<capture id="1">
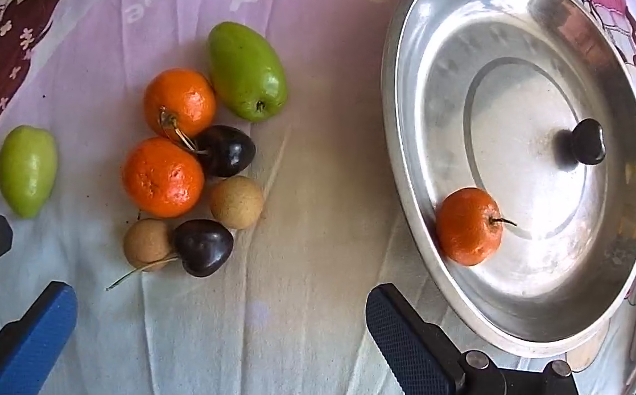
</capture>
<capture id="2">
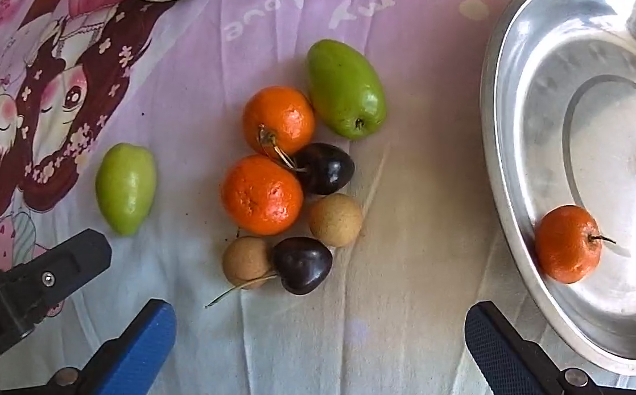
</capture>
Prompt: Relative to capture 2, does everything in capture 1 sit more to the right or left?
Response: left

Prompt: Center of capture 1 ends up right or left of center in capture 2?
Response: right

